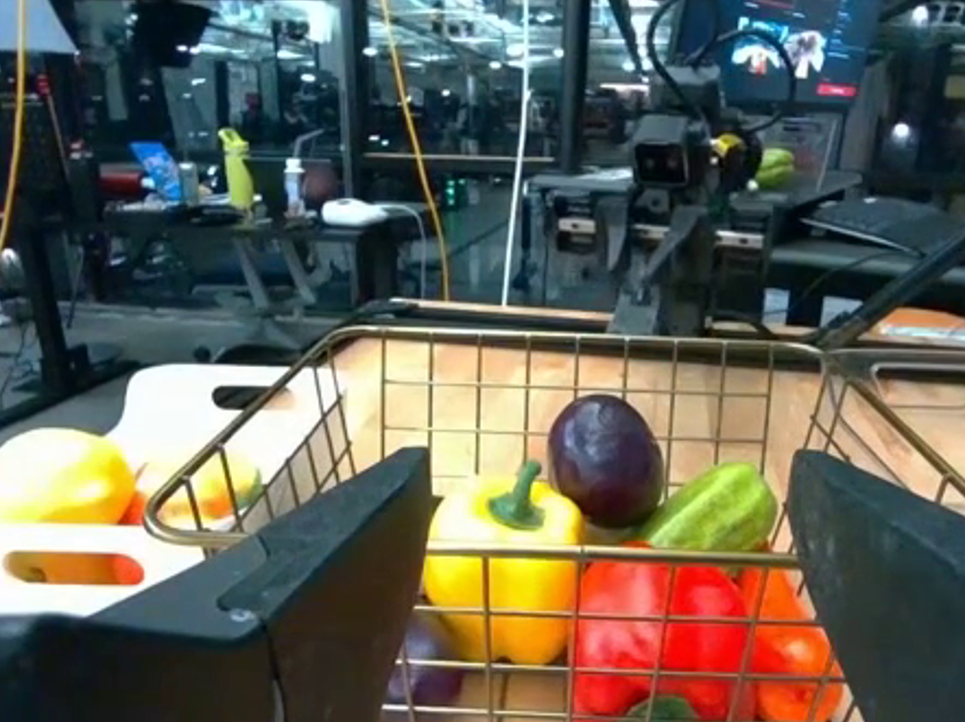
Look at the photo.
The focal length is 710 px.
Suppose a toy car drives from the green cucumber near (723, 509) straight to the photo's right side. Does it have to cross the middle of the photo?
no
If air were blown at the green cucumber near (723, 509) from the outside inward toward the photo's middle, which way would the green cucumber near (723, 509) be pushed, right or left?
left
